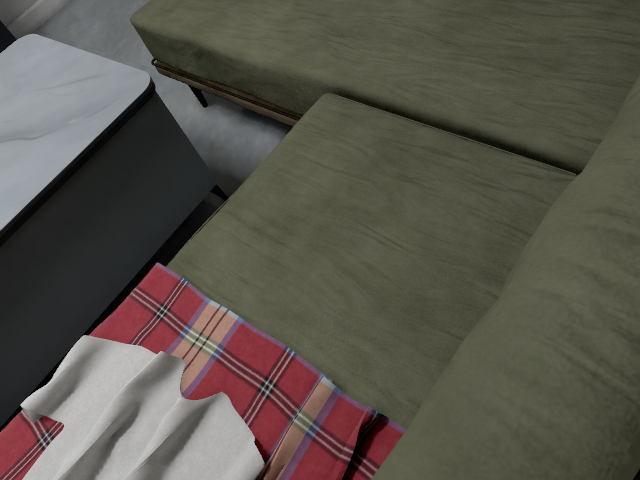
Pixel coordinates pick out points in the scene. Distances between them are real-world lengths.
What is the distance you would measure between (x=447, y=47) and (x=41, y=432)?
117.6 centimetres

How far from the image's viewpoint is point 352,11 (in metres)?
1.399

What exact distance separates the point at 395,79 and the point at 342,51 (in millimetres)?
198

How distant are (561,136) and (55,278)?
48.71 inches

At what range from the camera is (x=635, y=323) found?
0.398m

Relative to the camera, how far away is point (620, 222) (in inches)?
17.40

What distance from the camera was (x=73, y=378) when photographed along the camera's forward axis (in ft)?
3.152

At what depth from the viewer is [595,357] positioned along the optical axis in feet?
1.286

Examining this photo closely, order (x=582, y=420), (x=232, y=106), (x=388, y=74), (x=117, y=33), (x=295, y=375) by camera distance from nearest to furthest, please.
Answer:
(x=582, y=420), (x=295, y=375), (x=388, y=74), (x=232, y=106), (x=117, y=33)

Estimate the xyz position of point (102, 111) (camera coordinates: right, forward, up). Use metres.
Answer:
(-0.543, 1.282, 0.321)

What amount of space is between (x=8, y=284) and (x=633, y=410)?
1307 millimetres

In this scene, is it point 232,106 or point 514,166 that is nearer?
point 514,166

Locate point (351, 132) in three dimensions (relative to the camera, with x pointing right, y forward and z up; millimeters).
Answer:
(70, 1144, 240)

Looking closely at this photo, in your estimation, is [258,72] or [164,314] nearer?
[164,314]

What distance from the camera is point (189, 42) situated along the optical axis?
158.1cm

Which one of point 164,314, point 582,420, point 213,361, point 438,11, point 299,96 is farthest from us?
point 299,96

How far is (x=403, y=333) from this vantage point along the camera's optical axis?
85.4cm

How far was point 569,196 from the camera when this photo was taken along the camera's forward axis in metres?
0.489

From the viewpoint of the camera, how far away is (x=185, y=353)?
3.108 feet

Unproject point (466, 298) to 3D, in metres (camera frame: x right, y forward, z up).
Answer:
(0.245, 0.858, -0.098)

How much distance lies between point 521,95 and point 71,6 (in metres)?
2.838

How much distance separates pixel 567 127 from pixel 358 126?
42.4 centimetres
